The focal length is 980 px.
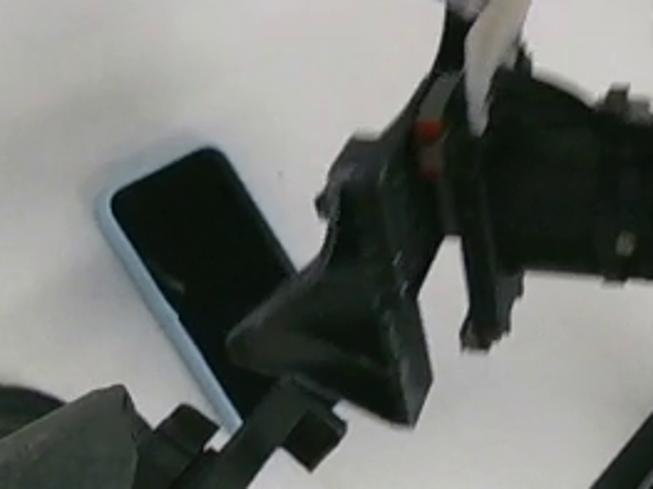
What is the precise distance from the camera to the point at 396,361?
30.7cm

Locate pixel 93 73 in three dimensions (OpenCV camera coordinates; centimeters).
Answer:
(-11.1, -8.2, 48.6)

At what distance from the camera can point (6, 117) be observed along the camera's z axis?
18.05 inches

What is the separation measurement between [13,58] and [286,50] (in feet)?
0.483

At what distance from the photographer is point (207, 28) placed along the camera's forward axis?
0.526 metres

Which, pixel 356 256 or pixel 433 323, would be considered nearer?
pixel 356 256

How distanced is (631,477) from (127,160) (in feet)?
1.203

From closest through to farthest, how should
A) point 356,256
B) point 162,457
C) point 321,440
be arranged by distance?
1. point 162,457
2. point 321,440
3. point 356,256

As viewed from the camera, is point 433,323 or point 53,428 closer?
point 53,428

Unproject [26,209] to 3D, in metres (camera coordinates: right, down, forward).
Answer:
(-0.133, -0.015, 0.452)

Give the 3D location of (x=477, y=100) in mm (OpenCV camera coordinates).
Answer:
(46, -43, 293)

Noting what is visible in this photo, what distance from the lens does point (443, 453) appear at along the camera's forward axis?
532 millimetres

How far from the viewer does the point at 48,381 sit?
0.436m

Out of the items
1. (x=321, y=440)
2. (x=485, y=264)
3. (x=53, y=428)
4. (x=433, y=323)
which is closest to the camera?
(x=53, y=428)

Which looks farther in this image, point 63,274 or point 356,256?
point 63,274

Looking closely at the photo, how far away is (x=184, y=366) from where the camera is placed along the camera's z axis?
0.469 meters

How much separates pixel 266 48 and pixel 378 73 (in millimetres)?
73

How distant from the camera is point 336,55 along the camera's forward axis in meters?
0.566

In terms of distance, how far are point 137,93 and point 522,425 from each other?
11.21 inches

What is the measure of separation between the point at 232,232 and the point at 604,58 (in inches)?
13.39

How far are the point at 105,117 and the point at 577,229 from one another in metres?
0.265

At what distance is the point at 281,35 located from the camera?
1.805 ft

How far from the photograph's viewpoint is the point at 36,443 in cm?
11.9
